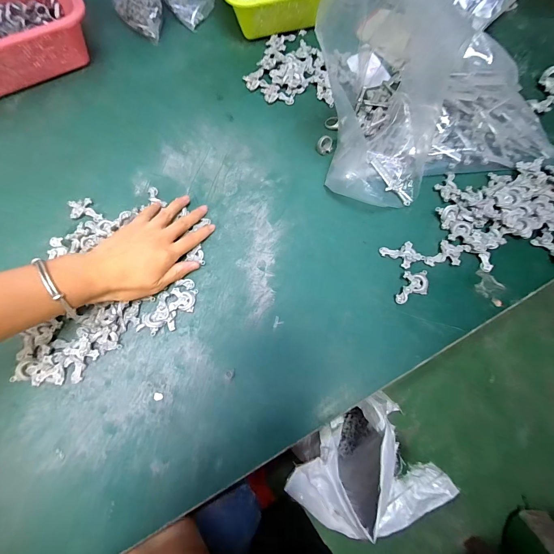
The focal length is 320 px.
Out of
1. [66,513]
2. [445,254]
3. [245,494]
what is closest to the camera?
[66,513]

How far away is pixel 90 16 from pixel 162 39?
0.456 ft

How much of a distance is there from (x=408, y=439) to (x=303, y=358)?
853 millimetres

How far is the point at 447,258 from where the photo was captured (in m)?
0.379

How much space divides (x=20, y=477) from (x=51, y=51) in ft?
1.954

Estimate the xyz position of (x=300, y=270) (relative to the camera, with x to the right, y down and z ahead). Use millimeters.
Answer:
(28, -8, 376)

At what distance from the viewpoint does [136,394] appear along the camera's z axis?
337 mm

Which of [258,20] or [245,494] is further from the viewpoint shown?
[258,20]

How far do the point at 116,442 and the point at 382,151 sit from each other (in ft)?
1.553

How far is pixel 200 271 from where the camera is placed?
0.384m

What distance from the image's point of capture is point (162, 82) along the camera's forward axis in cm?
49.0

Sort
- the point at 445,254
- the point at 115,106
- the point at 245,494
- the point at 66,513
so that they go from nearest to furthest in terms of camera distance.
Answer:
the point at 66,513
the point at 445,254
the point at 245,494
the point at 115,106

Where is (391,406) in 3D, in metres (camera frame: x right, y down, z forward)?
(0.368, 0.416, 1.011)

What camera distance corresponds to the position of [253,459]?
1.019 feet

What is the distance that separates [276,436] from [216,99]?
46.8cm

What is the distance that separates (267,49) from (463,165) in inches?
13.99

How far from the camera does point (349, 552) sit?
0.889 m

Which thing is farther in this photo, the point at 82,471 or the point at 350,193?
the point at 350,193

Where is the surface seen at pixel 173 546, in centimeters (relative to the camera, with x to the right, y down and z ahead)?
(-10.3, 26.9, 31.5)

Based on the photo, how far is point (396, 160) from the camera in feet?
1.395

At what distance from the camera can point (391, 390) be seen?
1.016 m

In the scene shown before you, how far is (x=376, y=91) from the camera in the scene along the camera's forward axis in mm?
471

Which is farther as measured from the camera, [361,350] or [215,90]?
[215,90]
